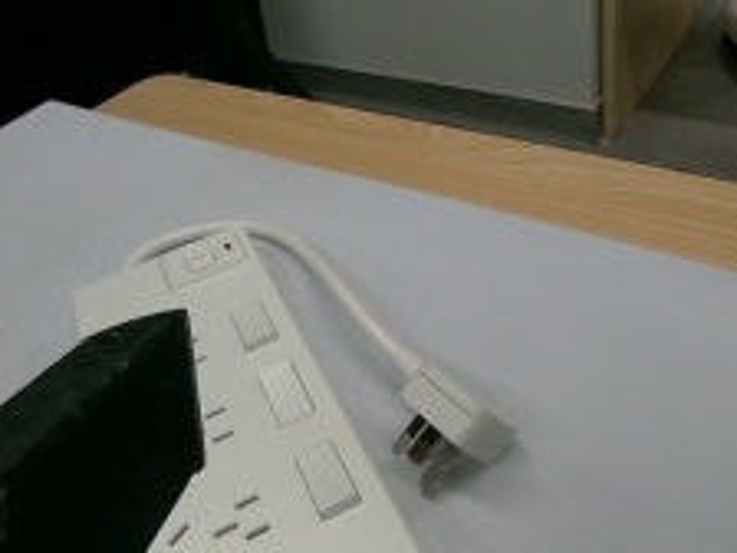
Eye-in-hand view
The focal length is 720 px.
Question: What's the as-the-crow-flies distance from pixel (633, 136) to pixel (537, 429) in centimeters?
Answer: 137.4 centimeters

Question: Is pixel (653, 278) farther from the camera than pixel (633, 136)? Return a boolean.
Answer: false

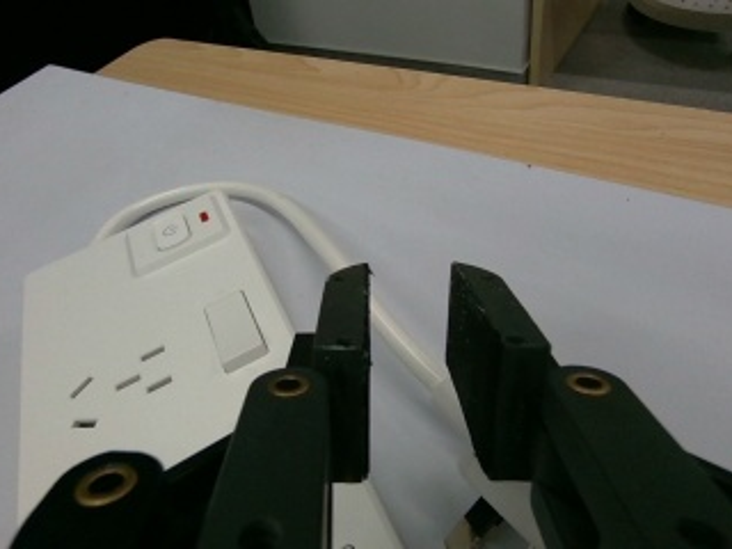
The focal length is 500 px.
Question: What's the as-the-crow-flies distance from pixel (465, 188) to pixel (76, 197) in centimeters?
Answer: 21.0 centimeters

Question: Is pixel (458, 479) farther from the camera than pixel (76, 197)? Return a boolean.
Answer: false

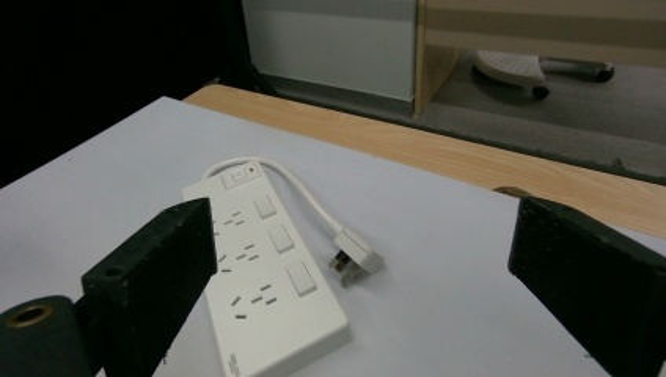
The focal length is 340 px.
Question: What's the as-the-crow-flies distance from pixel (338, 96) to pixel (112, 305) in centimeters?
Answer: 171.9 centimeters

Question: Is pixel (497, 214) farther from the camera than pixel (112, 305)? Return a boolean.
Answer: true

